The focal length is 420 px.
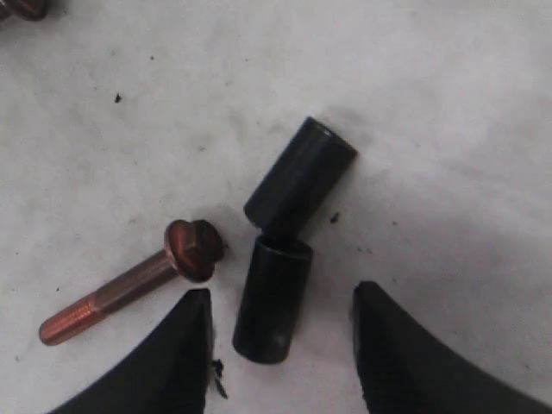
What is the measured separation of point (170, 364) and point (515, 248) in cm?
9.5

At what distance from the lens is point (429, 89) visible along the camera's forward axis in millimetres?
114

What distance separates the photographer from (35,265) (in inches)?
5.67

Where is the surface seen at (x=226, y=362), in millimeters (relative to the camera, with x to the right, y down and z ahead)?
(-17, 57, 140)

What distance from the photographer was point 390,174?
12.0 centimetres

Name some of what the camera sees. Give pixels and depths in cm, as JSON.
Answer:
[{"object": "bolt", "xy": [130, 289], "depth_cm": 13.2}]

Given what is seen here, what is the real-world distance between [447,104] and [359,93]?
2.3 centimetres

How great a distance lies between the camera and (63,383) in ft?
0.49

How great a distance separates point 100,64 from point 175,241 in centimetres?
5.8

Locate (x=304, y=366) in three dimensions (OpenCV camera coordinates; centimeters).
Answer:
(0.8, 5.7, 13.5)

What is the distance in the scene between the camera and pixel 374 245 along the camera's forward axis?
12.5cm

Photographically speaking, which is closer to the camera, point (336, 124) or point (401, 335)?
point (401, 335)

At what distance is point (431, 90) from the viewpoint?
4.48 inches

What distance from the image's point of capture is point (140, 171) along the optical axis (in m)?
0.13

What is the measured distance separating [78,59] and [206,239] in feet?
0.22

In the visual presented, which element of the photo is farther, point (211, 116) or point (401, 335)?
point (211, 116)

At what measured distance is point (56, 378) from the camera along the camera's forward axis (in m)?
0.15

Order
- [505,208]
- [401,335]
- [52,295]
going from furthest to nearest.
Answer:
[52,295], [505,208], [401,335]
